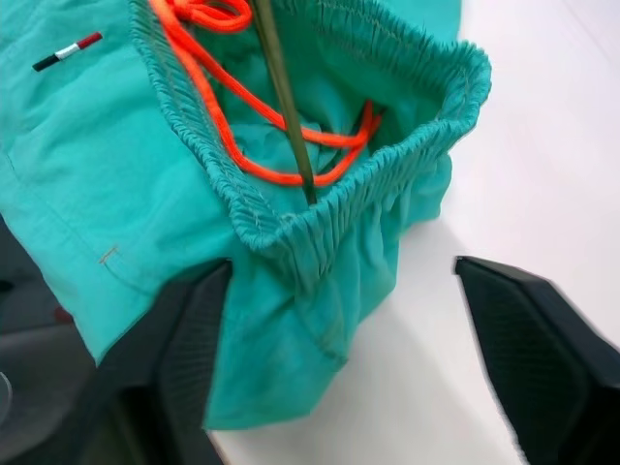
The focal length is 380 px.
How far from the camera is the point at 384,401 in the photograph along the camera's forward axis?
175mm

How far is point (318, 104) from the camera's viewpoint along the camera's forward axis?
18.0cm

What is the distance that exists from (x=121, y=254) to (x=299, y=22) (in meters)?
0.114

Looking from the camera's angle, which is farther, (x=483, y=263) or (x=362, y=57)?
(x=362, y=57)

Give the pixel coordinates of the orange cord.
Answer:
[232, 146]

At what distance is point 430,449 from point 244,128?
0.173 m

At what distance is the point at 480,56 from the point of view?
4.48 inches

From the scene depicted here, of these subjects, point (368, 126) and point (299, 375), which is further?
point (368, 126)

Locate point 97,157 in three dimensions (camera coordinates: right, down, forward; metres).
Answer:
(-0.084, -0.030, 0.152)

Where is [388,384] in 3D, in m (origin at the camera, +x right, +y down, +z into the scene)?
(0.038, 0.070, 0.178)

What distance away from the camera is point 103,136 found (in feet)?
0.510

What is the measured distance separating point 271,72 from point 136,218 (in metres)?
0.072

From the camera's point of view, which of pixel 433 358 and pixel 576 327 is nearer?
pixel 576 327

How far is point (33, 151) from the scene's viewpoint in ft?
0.499

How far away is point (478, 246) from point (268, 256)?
152 millimetres

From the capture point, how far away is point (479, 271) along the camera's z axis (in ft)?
0.307

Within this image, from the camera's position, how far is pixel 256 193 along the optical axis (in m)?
0.104

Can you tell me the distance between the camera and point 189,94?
12.4 cm
